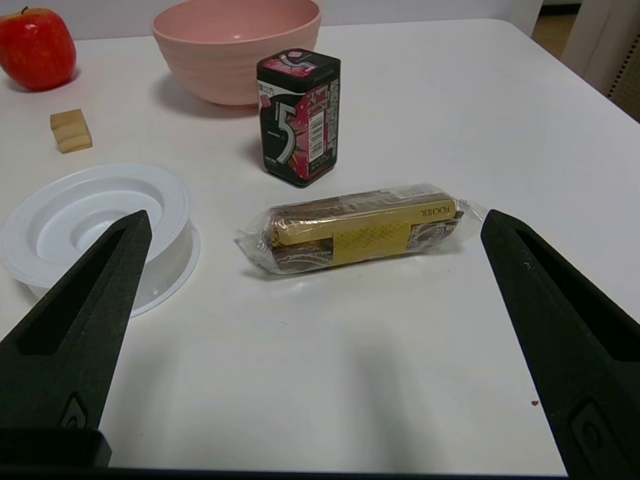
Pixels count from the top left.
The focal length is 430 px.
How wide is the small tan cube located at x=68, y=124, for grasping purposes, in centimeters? 3 cm
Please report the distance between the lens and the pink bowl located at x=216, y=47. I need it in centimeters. 32 cm
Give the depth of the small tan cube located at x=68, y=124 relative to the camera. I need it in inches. 14 in
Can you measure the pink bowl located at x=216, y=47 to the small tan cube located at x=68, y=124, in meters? 0.14 m
